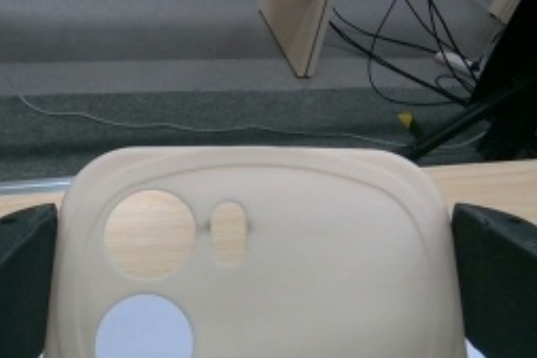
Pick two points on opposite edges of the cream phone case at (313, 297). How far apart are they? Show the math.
Real span ≈ 8.0 cm
Endpoints: (52, 297), (457, 297)
Apparent span = 457 - 52 = 405 px
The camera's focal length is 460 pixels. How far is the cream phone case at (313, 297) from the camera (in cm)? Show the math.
Distance from the camera = focal length × real span / apparent span = 460 × 8.0 / 405 = 9.1 cm
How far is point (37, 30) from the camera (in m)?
1.734
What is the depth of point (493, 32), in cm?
201.5
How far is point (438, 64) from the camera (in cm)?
182.1
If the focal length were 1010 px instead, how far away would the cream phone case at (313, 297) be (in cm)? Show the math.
Distance from the camera = focal length × real span / apparent span = 1010 × 8.0 / 405 = 20.0 cm
